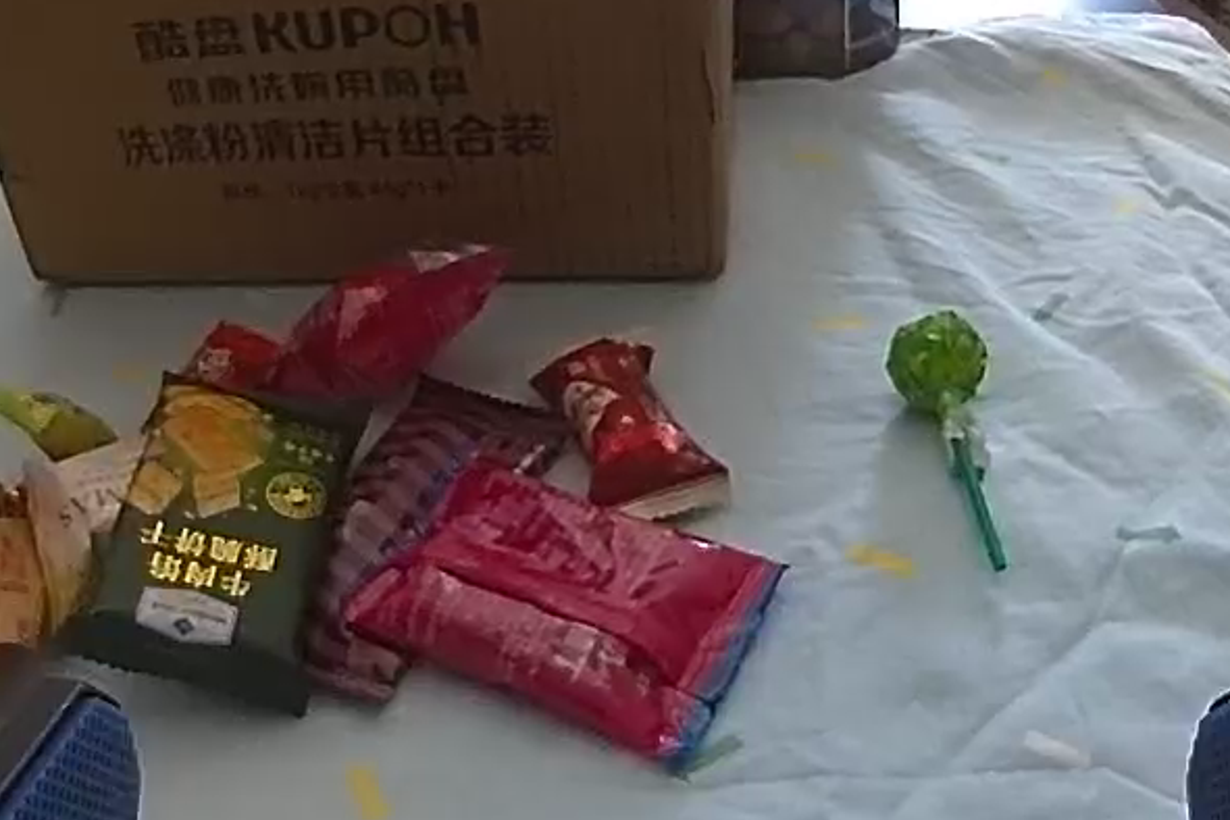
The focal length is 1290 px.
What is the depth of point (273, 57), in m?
0.343
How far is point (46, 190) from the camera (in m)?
0.376
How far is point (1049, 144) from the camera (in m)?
0.444
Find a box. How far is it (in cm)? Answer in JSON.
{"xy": [304, 3], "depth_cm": 33.2}
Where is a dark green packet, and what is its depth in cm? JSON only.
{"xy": [211, 558], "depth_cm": 26.1}
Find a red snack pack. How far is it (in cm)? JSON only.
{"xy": [569, 604], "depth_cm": 25.8}
